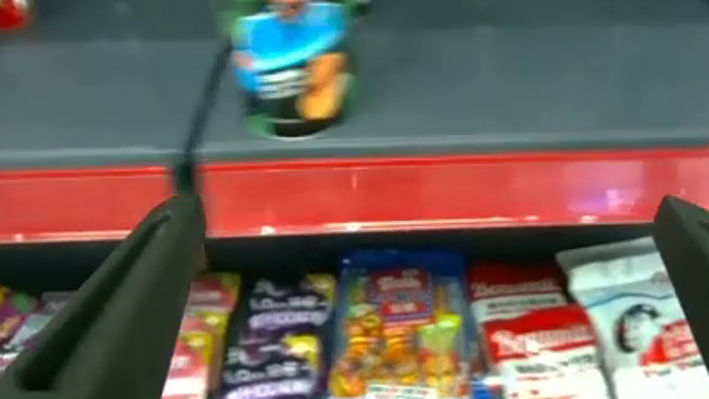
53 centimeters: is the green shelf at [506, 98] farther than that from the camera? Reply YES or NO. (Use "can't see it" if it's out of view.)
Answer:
can't see it
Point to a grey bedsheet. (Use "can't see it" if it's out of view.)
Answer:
can't see it
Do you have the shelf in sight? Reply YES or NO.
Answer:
YES.
